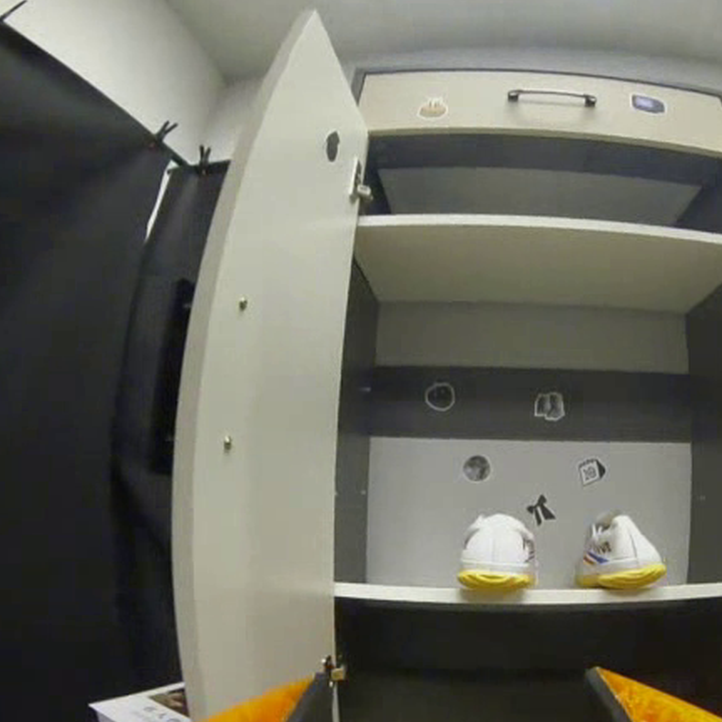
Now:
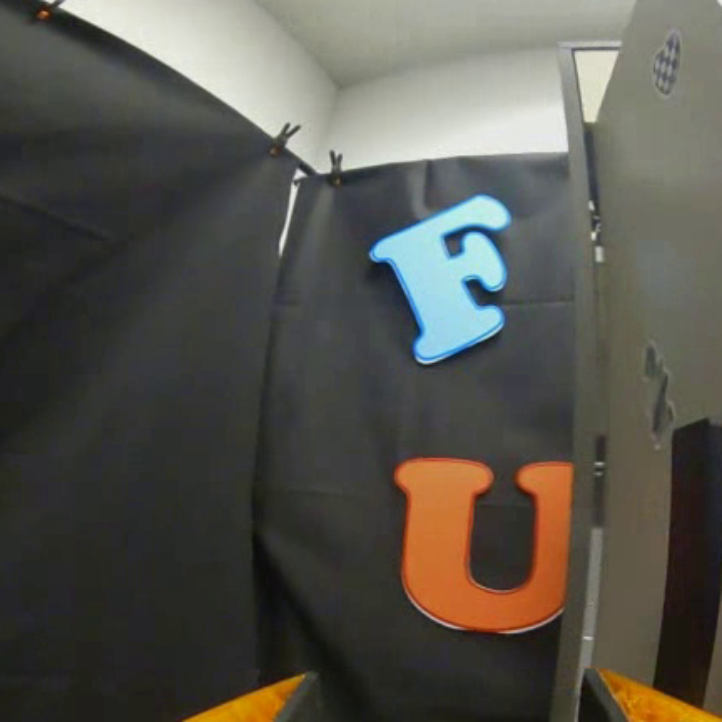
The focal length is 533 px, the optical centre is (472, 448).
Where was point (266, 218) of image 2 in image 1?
[141, 202]
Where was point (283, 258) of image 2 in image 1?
[150, 236]
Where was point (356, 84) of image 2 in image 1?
[240, 80]
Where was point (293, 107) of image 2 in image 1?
[177, 104]
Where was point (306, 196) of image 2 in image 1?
[176, 183]
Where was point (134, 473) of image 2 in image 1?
[21, 407]
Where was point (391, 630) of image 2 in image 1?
hidden
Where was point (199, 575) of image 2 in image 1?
[67, 497]
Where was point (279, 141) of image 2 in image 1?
[158, 137]
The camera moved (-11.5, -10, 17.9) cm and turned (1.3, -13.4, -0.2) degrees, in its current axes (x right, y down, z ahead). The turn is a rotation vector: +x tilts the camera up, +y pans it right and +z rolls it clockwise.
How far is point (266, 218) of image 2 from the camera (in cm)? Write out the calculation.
In image 1: (141, 202)
Lens distortion: too large to triangulate
Depth ≈ 81.8 cm
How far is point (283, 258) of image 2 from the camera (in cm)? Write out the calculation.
In image 1: (150, 236)
Lens distortion: too large to triangulate
Depth ≈ 88.7 cm
